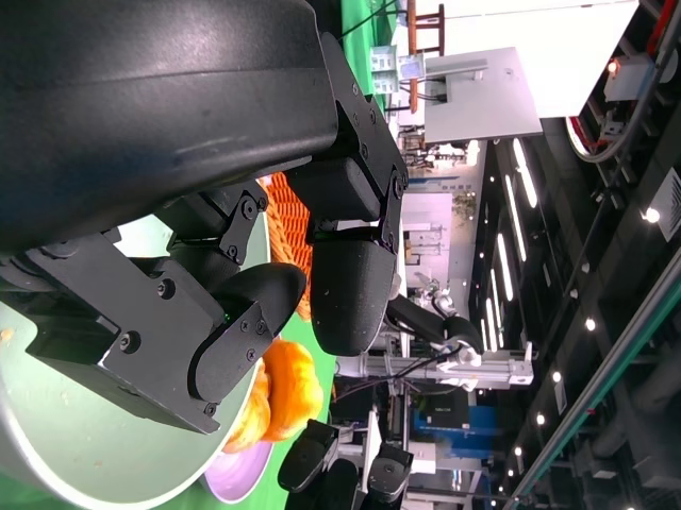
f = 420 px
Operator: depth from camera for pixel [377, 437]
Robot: 1.69 meters
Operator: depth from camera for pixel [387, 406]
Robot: 3.44 meters
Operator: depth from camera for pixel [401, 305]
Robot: 2.17 meters
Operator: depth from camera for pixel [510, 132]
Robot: 1.27 meters
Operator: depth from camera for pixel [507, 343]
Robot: 6.71 meters
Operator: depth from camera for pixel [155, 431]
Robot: 0.22 meters
